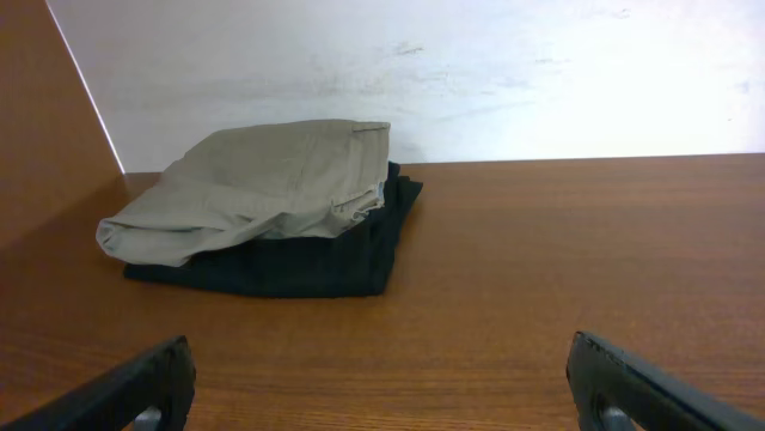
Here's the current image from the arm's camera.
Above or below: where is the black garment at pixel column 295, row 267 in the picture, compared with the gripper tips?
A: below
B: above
B
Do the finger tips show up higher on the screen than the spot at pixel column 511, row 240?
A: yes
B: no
B
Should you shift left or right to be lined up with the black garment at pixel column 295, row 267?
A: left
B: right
A
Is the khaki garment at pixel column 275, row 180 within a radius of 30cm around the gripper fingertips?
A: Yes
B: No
B
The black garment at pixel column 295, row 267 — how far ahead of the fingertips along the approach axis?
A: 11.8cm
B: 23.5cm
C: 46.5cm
B
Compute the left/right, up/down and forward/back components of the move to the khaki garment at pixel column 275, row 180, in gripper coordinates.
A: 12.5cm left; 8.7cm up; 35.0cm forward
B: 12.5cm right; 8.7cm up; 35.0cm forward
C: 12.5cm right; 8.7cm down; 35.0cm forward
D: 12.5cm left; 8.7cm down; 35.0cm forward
D
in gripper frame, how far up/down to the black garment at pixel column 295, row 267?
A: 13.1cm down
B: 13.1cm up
A
